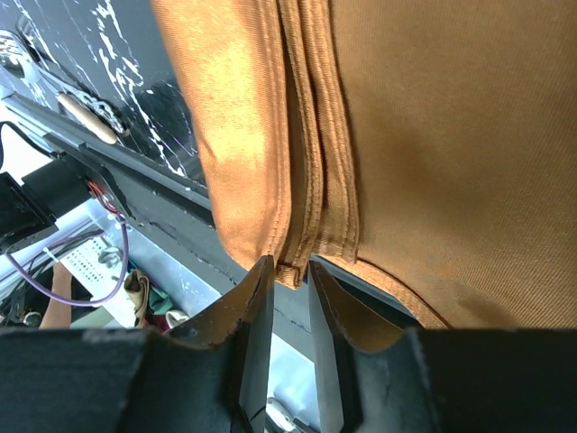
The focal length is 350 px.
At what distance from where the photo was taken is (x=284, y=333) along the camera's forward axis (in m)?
0.308

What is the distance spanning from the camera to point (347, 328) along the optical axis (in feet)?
0.250

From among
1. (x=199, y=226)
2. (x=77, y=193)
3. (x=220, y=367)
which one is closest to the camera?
(x=220, y=367)

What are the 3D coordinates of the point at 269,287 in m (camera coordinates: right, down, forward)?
(-0.008, 0.022, 0.116)

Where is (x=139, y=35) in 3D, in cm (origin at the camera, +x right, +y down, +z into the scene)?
(-7.5, -9.1, 17.2)

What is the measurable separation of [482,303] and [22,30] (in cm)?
38.6

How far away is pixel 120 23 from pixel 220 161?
0.312 feet

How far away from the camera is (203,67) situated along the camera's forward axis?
127mm

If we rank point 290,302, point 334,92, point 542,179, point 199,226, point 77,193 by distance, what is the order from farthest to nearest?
1. point 77,193
2. point 199,226
3. point 290,302
4. point 334,92
5. point 542,179

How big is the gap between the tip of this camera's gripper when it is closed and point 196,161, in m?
0.106

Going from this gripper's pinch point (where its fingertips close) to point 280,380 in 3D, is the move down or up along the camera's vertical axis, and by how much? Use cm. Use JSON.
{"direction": "down", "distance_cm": 19.0}

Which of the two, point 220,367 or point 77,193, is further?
point 77,193

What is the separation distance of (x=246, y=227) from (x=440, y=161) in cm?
9.6

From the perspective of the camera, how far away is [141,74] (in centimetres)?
19.6

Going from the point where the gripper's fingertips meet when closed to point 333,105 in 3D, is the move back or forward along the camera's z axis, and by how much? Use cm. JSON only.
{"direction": "back", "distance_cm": 3.7}

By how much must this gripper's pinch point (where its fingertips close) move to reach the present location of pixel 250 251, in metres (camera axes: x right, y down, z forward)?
(-0.019, -0.004, 0.025)

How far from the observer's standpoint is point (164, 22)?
0.124 metres

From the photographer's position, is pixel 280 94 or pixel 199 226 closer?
pixel 280 94

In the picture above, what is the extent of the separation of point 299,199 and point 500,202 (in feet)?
0.238

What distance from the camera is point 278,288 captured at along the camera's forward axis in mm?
253

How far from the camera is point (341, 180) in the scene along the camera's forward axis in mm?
130

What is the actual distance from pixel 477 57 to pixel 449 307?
9.2 cm

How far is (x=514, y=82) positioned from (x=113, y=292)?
557mm

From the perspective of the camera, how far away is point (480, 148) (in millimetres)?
92

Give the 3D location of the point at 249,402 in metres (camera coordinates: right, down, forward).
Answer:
(-0.008, 0.035, 0.068)

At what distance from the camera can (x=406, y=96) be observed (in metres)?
0.098
